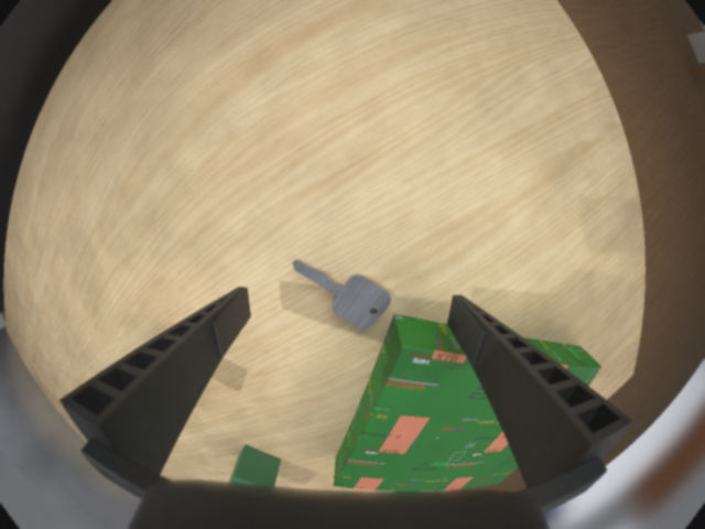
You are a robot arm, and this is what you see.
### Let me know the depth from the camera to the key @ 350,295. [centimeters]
13.8 cm

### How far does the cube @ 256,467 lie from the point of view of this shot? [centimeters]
17.6 cm

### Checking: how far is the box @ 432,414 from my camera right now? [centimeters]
13.0 cm

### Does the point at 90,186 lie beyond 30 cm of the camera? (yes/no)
no

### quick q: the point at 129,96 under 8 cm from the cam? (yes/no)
no

